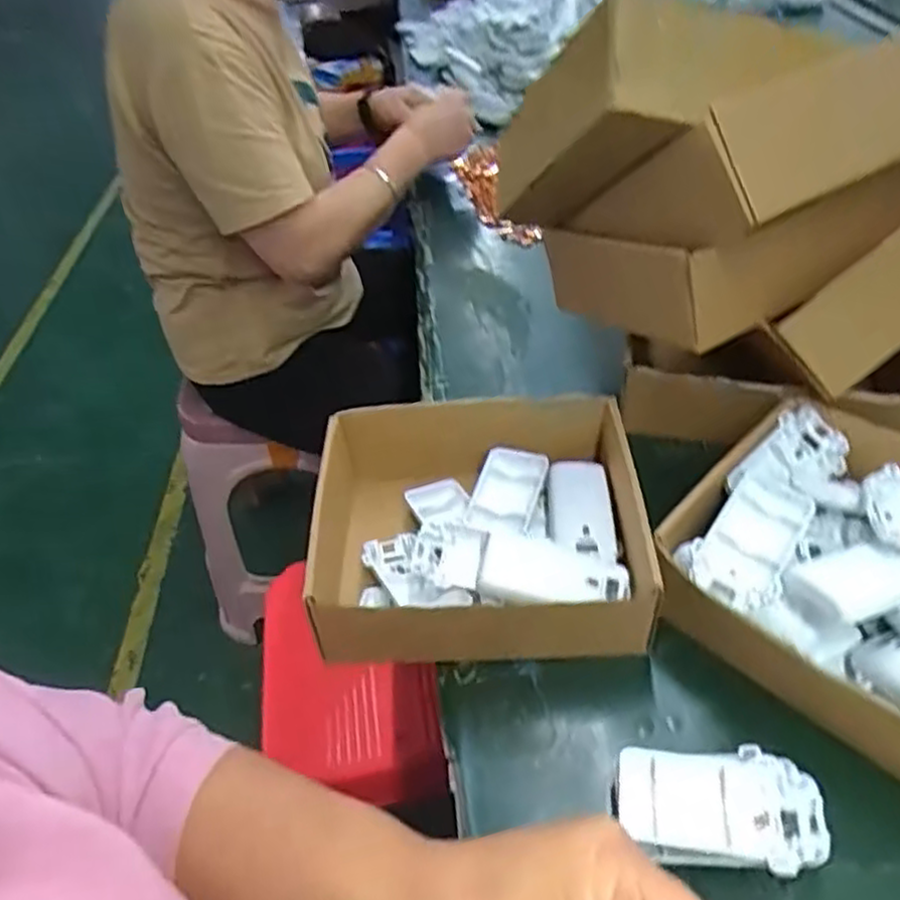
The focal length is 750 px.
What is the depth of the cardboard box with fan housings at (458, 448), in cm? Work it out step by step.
Edge pixels: (307, 549), (656, 549)
Actual size ≈ 23.7 cm
Size in the image = 656 − 307 = 349 px
Distance = focal length × actual size ÷ size in the image = 750 × 23.7 ÷ 349 = 50.9 cm
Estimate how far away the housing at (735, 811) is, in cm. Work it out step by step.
Edge pixels: (613, 811), (824, 811)
Actual size ≈ 10.7 cm
Size in the image = 824 − 613 = 211 px
Distance = focal length × actual size ÷ size in the image = 750 × 10.7 ÷ 211 = 38.0 cm
